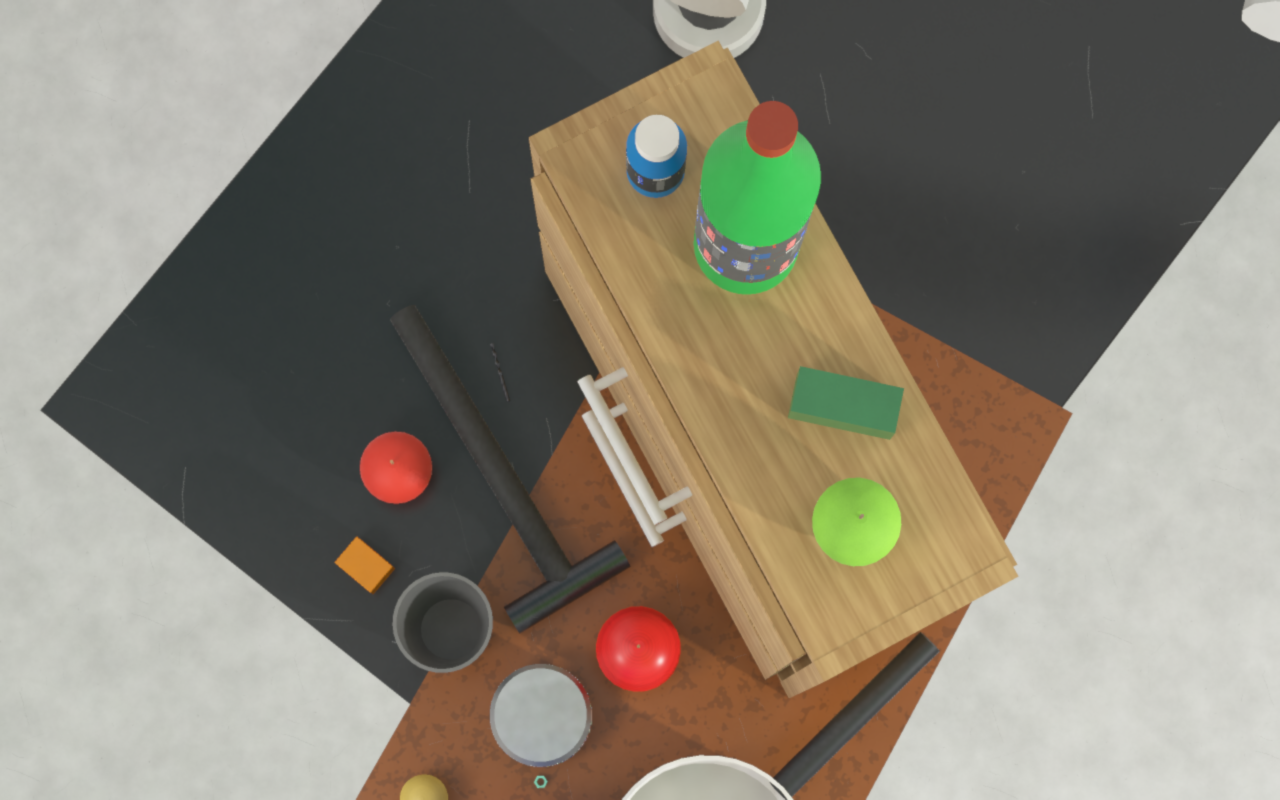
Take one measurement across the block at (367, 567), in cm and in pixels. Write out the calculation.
Actual size ≈ 4.2 cm
Edges: (346, 549), (383, 581)
Size in the image = √((383 − 346)² + (581 − 549)²) = 49 px
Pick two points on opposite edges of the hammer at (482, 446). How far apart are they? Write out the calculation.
Actual size ≈ 29.1 cm
Edges: (400, 310), (575, 599)
Size in the image = √((575 − 400)² + (599 − 310)²) = 338 px
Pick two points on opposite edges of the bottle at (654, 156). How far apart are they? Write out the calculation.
Actual size ≈ 4.2 cm
Edges: (626, 156), (686, 156)
Size in the image = 686 − 626 = 60 px
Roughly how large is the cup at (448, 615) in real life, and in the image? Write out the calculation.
Actual size ≈ 8.2 cm
Edges: (407, 658), (477, 587)
Size in the image = √((477 − 407)² + (658 − 587)²) = 100 px
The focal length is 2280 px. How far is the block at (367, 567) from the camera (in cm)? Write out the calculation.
Distance from the camera = focal length × actual size / size in the image = 2280 × 4.2 / 49 = 195.4 cm
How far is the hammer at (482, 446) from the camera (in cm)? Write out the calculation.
Distance from the camera = focal length × actual size / size in the image = 2280 × 29.1 / 338 = 196.3 cm
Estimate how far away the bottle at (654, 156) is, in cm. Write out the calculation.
Distance from the camera = focal length × actual size / size in the image = 2280 × 4.2 / 60 = 159.6 cm
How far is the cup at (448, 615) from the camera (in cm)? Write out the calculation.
Distance from the camera = focal length × actual size / size in the image = 2280 × 8.2 / 100 = 187.0 cm
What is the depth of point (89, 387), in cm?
197.6
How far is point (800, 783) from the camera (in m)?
1.831
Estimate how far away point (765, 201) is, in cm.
142.4
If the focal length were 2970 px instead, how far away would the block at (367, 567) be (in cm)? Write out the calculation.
Distance from the camera = focal length × actual size / size in the image = 2970 × 4.2 / 49 = 254.6 cm
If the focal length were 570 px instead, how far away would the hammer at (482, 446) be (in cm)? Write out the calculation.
Distance from the camera = focal length × actual size / size in the image = 570 × 29.1 / 338 = 49.1 cm
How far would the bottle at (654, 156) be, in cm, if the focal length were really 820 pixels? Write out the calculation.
Distance from the camera = focal length × actual size / size in the image = 820 × 4.2 / 60 = 57.4 cm
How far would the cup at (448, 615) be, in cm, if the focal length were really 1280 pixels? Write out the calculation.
Distance from the camera = focal length × actual size / size in the image = 1280 × 8.2 / 100 = 105.0 cm
